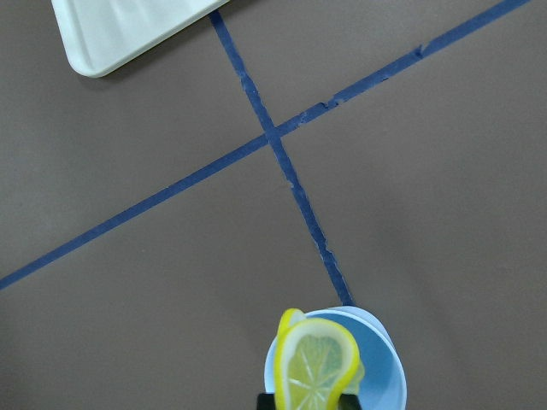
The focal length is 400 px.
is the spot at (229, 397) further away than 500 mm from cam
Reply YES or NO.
NO.
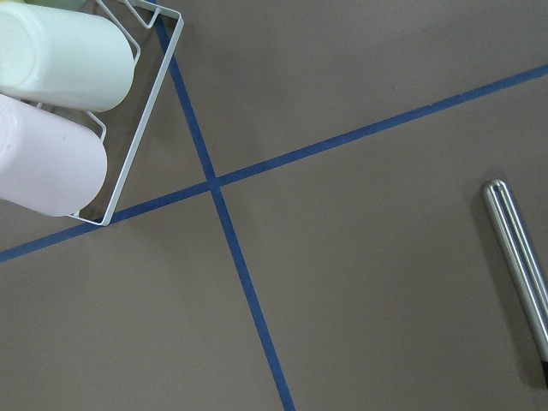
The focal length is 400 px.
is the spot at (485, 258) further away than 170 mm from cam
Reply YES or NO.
YES.
